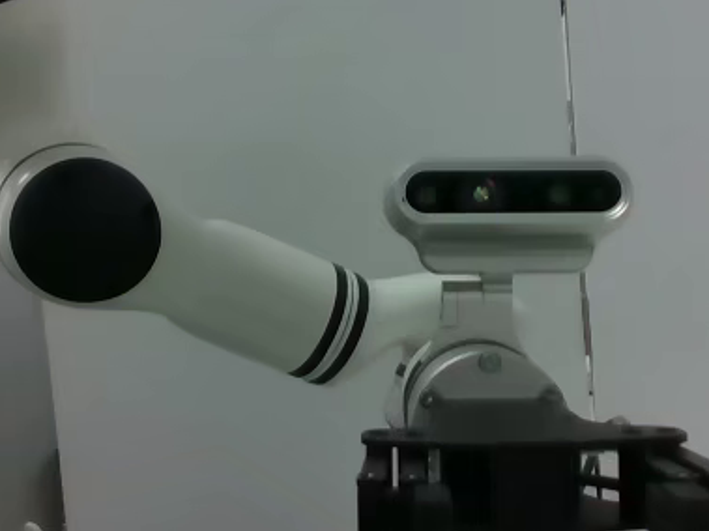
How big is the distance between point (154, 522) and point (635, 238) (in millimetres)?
405

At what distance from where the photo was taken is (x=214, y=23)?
78.7 cm

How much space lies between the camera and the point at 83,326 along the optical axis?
2.691 feet

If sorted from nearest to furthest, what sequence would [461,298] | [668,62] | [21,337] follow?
[461,298], [668,62], [21,337]

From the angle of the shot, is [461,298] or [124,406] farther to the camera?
[124,406]

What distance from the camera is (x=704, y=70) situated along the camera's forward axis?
0.781 m

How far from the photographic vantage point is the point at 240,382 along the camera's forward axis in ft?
2.693

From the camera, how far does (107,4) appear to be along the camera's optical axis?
78.8 centimetres

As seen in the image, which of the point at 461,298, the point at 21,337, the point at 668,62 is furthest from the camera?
the point at 21,337

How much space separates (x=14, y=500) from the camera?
10.689 ft

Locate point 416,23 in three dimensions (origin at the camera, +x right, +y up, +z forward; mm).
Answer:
(43, 167, 782)

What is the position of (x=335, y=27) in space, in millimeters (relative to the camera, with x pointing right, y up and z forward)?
(-13, 165, 784)

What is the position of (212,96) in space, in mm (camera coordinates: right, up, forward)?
(-100, 119, 793)

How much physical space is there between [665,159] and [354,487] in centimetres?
32.2

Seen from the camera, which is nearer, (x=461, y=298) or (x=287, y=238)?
(x=461, y=298)

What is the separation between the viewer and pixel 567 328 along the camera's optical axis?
2.648ft

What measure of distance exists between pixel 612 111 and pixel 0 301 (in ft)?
8.979

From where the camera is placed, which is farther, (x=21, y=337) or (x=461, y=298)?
(x=21, y=337)

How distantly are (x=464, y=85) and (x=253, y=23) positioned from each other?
6.01 inches

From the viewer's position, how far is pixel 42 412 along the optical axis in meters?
3.406

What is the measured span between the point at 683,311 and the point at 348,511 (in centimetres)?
28.0

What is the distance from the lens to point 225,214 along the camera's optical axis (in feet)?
2.637

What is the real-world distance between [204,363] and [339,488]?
0.134 metres
